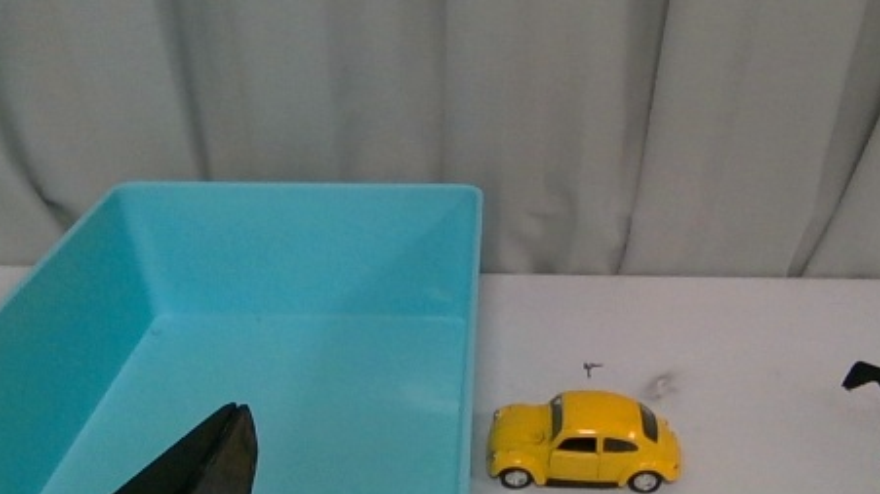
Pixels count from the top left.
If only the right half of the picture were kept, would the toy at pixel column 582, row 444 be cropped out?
no
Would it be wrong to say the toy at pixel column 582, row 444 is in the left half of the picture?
yes
